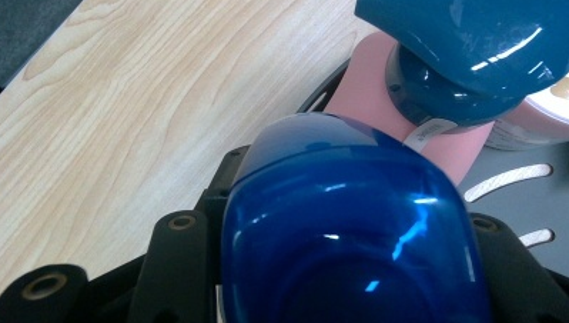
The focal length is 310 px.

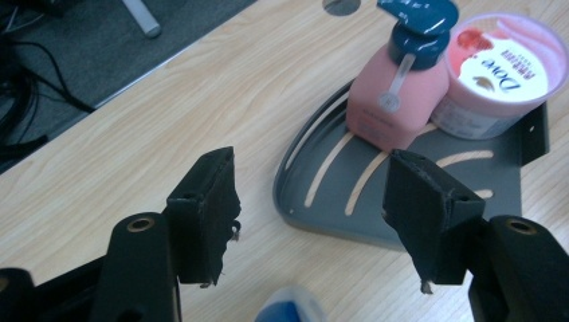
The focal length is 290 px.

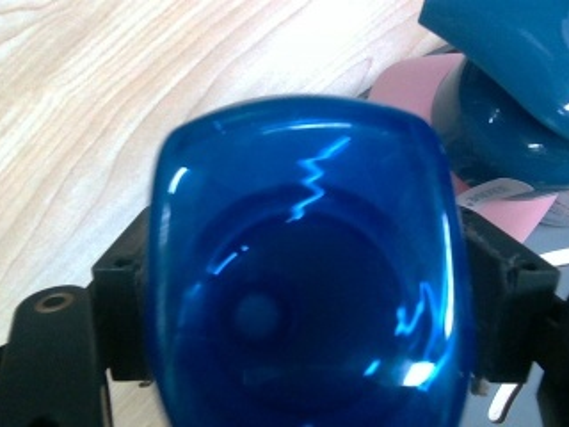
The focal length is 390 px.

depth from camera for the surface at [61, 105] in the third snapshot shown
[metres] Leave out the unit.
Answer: 0.219
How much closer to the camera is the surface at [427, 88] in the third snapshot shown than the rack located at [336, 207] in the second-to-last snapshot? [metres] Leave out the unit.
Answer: 0.177
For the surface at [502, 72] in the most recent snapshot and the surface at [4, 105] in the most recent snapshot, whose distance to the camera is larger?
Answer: surface at [4, 105] in the most recent snapshot
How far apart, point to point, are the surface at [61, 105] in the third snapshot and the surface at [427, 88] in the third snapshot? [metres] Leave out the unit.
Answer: 0.204
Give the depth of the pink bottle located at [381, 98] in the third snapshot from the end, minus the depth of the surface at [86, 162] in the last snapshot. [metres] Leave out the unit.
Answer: -0.108
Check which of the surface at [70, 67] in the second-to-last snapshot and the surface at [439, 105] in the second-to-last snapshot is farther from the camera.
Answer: surface at [70, 67] in the second-to-last snapshot
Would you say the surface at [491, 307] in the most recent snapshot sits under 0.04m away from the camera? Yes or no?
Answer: no
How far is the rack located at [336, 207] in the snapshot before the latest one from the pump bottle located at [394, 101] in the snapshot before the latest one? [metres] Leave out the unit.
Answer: 0.117
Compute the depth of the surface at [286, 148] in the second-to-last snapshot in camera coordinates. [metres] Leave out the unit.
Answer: 0.319
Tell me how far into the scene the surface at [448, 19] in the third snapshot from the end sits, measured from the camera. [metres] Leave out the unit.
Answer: 0.065
